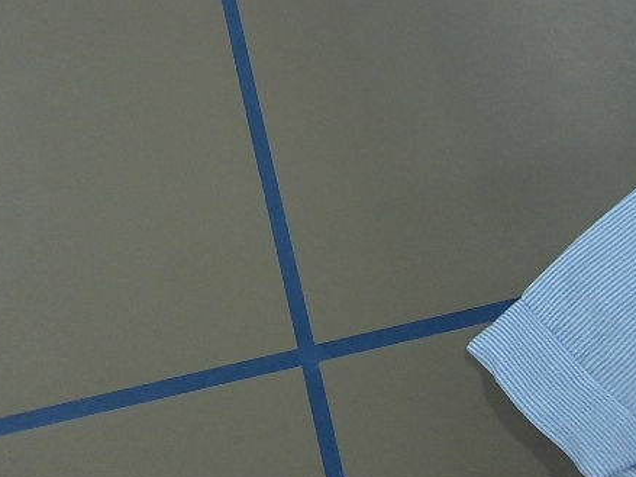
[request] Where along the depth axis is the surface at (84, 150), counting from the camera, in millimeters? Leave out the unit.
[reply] 434
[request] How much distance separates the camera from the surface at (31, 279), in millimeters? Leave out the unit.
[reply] 411
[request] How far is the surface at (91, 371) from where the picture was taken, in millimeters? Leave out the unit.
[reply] 395
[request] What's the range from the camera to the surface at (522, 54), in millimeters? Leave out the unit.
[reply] 448
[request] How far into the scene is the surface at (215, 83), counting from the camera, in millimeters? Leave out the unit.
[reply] 446
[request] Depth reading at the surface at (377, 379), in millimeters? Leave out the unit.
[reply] 392
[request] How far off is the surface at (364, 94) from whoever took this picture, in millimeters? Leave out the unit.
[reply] 442
